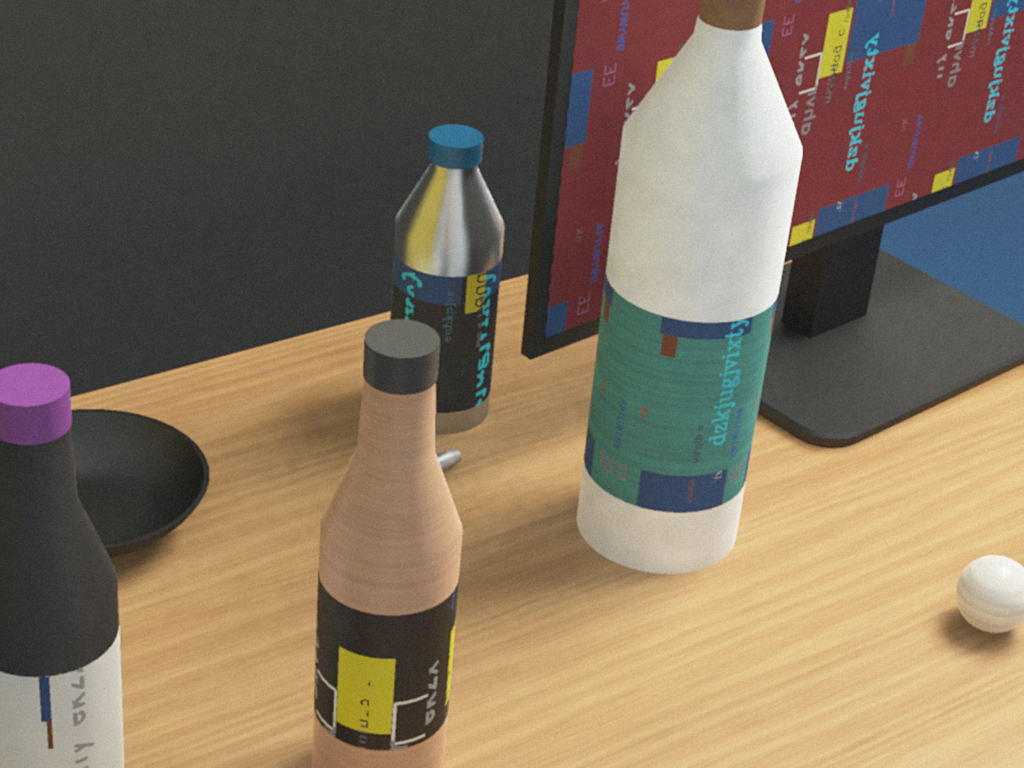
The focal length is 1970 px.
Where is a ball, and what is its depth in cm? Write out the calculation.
Pixel: (992, 594)
Edge pixels: (989, 556), (989, 631)
Size in the image = 631 - 556 = 75 px
Physical size ≈ 3.8 cm
Depth = focal length × physical size / size in the image = 1970 × 3.8 / 75 = 99.8 cm
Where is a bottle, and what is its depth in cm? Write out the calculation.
Pixel: (388, 571)
Edge pixels: (319, 541), (460, 547)
Size in the image = √((460 - 319)² + (547 - 541)²) = 141 px
Physical size ≈ 5.9 cm
Depth = focal length × physical size / size in the image = 1970 × 5.9 / 141 = 82.4 cm
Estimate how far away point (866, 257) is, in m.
1.249
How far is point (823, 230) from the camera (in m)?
1.185
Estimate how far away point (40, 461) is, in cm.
73.2
